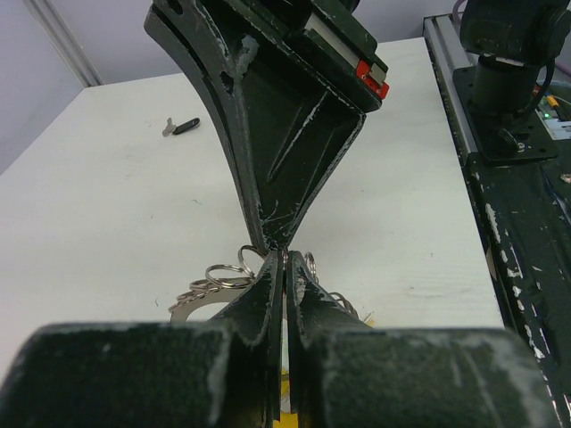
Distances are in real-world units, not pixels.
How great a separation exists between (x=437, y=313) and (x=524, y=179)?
176 mm

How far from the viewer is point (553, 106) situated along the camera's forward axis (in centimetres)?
40.7

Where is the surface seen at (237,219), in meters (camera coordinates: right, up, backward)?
(-0.060, -0.007, -0.394)

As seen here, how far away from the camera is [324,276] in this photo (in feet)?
1.06

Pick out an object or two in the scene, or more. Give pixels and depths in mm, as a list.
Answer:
- black-headed key (184, 127): 543 mm

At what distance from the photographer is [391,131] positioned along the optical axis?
0.45 m

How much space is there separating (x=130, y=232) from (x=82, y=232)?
72 millimetres

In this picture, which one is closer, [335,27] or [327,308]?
[327,308]

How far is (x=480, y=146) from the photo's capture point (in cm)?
38.1

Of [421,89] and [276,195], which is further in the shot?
[421,89]

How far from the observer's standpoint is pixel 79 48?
739mm

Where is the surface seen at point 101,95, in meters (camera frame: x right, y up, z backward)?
(-0.388, 0.240, -0.705)

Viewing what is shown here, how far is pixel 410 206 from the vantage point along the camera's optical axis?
1.174ft

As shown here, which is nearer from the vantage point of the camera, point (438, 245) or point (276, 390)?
point (276, 390)

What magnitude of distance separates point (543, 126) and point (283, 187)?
368 millimetres

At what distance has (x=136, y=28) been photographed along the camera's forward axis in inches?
27.49

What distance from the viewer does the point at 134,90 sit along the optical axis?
68.6 centimetres
